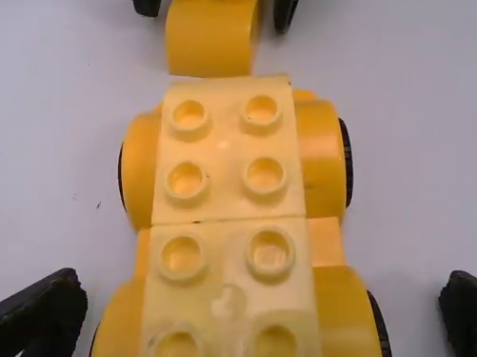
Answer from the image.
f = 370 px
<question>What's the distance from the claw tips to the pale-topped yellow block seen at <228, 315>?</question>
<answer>1.3 in</answer>
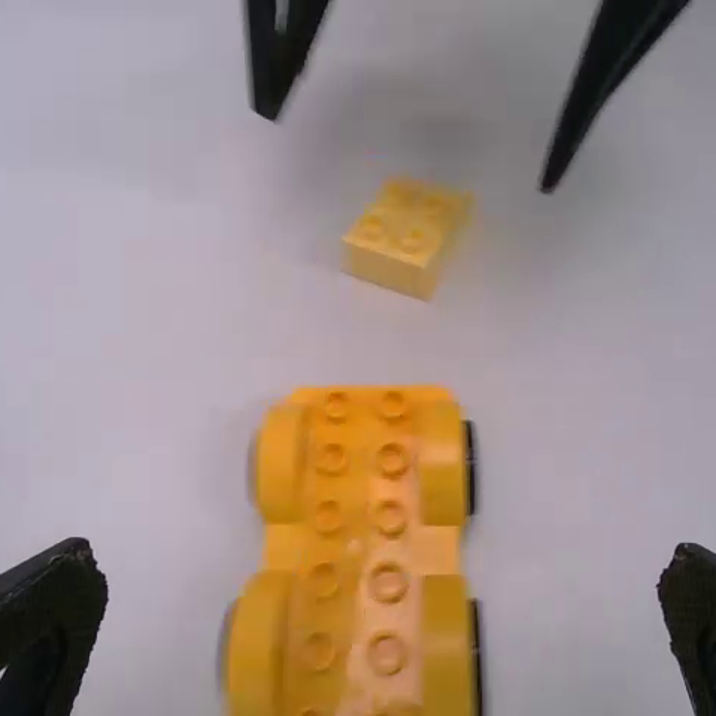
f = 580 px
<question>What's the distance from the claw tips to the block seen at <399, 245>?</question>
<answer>5.1 in</answer>
